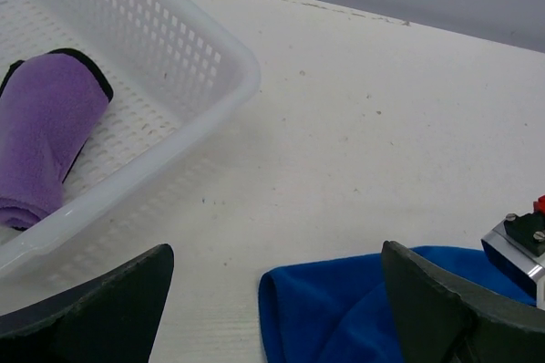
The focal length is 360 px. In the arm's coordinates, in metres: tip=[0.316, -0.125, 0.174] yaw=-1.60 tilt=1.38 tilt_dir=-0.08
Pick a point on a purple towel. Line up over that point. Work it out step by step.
Purple towel: at (56, 93)
Spot straight below the gripper: (234, 319)
Error right in the image ≈ -0.157 m
Error up in the image ≈ 0.147 m
Image right, in the arm's axes = (cos(yaw), sin(yaw)) = (cos(-1.60), sin(-1.60)) = (-0.029, -1.000)
Image up, in the arm's axes = (-sin(yaw), cos(yaw)) = (1.000, -0.029)
Move = error right × image right + error up × image up = -0.157 × (-0.029, -1.000) + 0.147 × (1.000, -0.029) = (0.152, 0.153) m
New position = tip + move = (0.316, -0.125) + (0.152, 0.153) = (0.468, 0.028) m
Distance to move = √(0.152² + 0.153²) = 0.216 m
Already lined up (within 0.02 m)? 0.216 ≥ 0.02, so no
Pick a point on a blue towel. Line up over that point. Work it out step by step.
Blue towel: at (329, 335)
Spot straight below the gripper: (234, 319)
Error right in the image ≈ 0.078 m
Error up in the image ≈ -0.010 m
Image right, in the arm's axes = (cos(yaw), sin(yaw)) = (cos(-1.60), sin(-1.60)) = (-0.029, -1.000)
Image up, in the arm's axes = (-sin(yaw), cos(yaw)) = (1.000, -0.029)
Move = error right × image right + error up × image up = 0.078 × (-0.029, -1.000) + (-0.010) × (1.000, -0.029) = (-0.012, -0.078) m
New position = tip + move = (0.316, -0.125) + (-0.012, -0.078) = (0.304, -0.203) m
Distance to move = √((-0.012)² + (-0.078)²) = 0.079 m
Already lined up (within 0.02 m)? 0.079 ≥ 0.02, so no
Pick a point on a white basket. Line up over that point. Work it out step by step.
White basket: at (179, 73)
Spot straight below the gripper: (234, 319)
Error right in the image ≈ -0.075 m
Error up in the image ≈ 0.207 m
Image right, in the arm's axes = (cos(yaw), sin(yaw)) = (cos(-1.60), sin(-1.60)) = (-0.029, -1.000)
Image up, in the arm's axes = (-sin(yaw), cos(yaw)) = (1.000, -0.029)
Move = error right × image right + error up × image up = -0.075 × (-0.029, -1.000) + 0.207 × (1.000, -0.029) = (0.209, 0.069) m
New position = tip + move = (0.316, -0.125) + (0.209, 0.069) = (0.525, -0.056) m
Distance to move = √(0.209² + 0.069²) = 0.220 m
Already lined up (within 0.02 m)? 0.220 ≥ 0.02, so no
